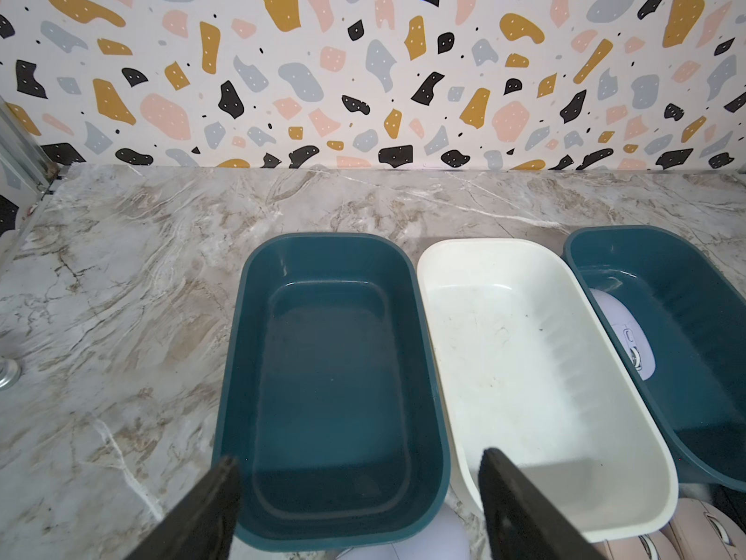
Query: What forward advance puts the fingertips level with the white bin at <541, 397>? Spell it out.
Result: Seven inches
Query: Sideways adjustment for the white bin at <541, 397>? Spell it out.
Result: Seven inches to the right
